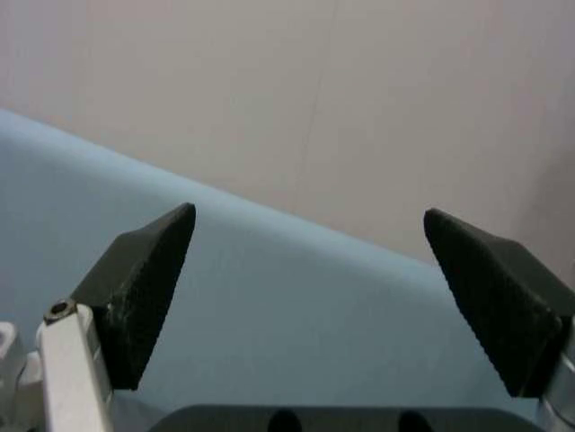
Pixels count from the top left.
So is the spot at (115, 137) further from the camera than 30 cm, would you say?
[A] No [B] Yes
[B]
Quick sanity check: the spot at (314, 274) more than 28 cm out from the camera?
[A] Yes [B] No
[A]
Measure the spot at (479, 172) to the spot at (331, 398), straight line.
[A] 106.3 cm [B] 54.2 cm [C] 208.5 cm [D] 27.7 cm
[B]
